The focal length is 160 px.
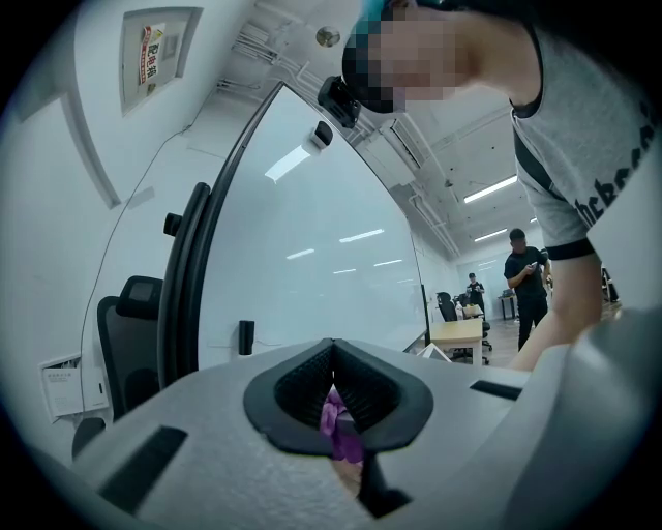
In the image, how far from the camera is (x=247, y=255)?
7.63 inches

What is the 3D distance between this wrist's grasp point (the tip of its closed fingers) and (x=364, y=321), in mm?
294

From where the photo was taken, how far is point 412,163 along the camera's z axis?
6.130ft

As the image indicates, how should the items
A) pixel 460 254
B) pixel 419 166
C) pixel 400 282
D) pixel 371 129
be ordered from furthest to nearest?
pixel 460 254 → pixel 419 166 → pixel 371 129 → pixel 400 282

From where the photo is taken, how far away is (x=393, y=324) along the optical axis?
1.685 ft

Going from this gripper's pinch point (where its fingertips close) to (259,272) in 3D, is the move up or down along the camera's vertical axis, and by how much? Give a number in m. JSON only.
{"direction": "up", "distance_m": 0.040}

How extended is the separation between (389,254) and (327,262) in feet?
1.355

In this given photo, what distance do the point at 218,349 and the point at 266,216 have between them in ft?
0.622

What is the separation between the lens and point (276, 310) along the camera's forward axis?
209mm

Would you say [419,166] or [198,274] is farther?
[419,166]

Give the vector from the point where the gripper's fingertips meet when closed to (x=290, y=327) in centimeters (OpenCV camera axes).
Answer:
(-6.4, 4.2, 10.8)

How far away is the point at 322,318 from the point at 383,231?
1.636 feet

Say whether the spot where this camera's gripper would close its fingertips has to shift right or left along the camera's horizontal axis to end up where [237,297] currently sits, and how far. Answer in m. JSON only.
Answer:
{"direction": "left", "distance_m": 0.118}

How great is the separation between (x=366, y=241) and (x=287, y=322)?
1.175ft

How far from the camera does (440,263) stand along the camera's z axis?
4111 mm

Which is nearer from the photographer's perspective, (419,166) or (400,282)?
(400,282)

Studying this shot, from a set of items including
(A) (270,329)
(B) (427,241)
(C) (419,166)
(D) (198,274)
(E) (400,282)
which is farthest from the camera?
(B) (427,241)

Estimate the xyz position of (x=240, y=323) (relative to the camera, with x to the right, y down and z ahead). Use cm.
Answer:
(-10.1, 6.9, 16.0)

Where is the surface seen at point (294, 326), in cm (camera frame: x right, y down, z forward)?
(-5.1, 9.6, 22.4)

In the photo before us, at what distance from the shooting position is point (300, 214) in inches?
11.22

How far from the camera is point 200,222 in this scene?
14.8cm

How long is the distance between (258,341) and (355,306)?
0.237 m

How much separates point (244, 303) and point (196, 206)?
5.09 inches

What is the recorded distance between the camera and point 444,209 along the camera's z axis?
12.842ft

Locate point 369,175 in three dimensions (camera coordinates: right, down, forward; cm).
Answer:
(20.8, -44.1, 71.7)

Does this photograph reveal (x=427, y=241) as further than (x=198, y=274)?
Yes

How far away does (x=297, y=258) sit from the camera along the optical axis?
25.9 centimetres
